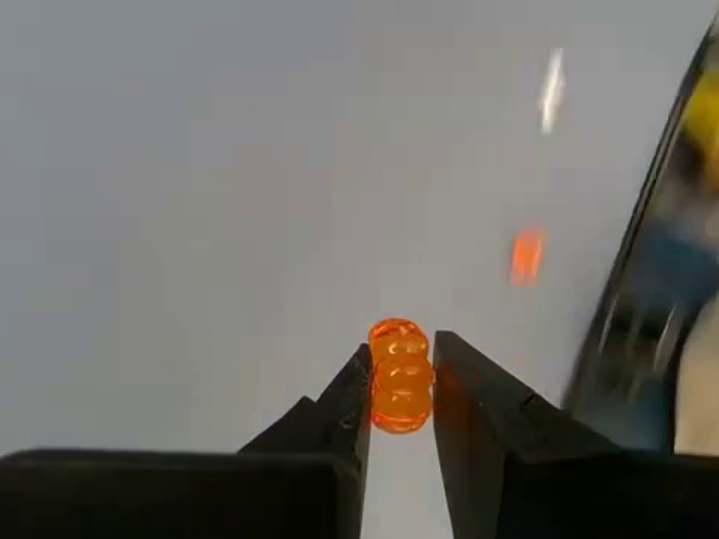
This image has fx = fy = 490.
Q: Does the tiny orange pumpkin at (x=399, y=349) lie farther from the camera than the surface at (x=89, y=122)?
A: nope
Q: What's the distance to the surface at (x=274, y=63) from the camera position?
A: 22.7 cm
Q: In this picture, how far from the camera is the surface at (x=617, y=78)?
A: 40.0 cm
Q: Is the surface at (x=502, y=259) in front of the surface at (x=602, y=360), as seen from the camera?
A: yep
Q: If I'm looking through this camera, how far away is the surface at (x=463, y=369)?
A: 8.6 cm
Q: So how far away from us is the surface at (x=694, y=60) in this picture?
A: 46.6 cm
